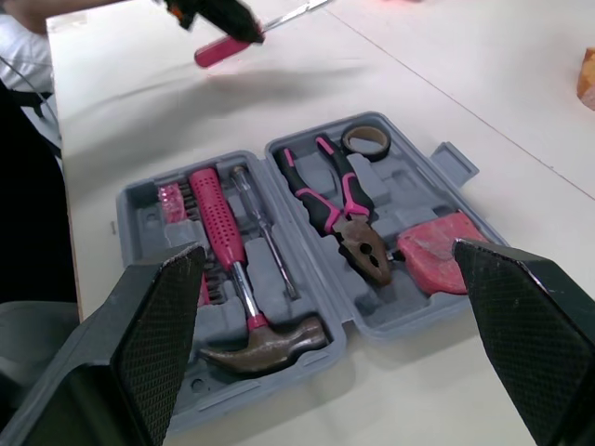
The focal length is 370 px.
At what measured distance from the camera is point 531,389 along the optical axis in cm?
7.1

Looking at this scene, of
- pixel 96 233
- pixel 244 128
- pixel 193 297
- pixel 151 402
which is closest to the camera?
pixel 151 402

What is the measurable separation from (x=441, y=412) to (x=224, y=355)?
12.4cm

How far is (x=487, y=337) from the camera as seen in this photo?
8.6cm

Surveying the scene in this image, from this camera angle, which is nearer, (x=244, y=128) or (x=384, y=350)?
(x=384, y=350)

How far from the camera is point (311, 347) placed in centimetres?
21.0

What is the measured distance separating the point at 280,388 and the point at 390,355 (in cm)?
6.8

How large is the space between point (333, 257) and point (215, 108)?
0.795 feet

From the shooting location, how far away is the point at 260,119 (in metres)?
0.380

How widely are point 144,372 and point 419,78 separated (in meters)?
0.442

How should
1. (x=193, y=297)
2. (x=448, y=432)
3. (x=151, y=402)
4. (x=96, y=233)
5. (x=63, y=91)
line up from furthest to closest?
(x=63, y=91) > (x=96, y=233) > (x=448, y=432) > (x=193, y=297) > (x=151, y=402)

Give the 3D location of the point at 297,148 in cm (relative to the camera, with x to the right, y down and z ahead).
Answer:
(0.1, -6.9, 33.0)

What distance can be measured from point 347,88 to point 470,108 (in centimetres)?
13.4

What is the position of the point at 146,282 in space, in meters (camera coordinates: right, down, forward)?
(-0.029, 0.011, 0.070)

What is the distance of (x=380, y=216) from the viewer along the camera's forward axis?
27.1 cm

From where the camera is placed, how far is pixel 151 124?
38.8 centimetres

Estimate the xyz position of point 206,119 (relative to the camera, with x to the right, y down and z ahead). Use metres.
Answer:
(-0.095, -0.112, 0.386)

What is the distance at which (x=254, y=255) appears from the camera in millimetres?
256

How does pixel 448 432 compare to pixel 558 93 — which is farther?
pixel 558 93

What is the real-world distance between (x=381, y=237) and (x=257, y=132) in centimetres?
18.0

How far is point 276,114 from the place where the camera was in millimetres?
385

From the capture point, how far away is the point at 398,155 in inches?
12.49

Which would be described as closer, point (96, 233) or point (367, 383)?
point (367, 383)
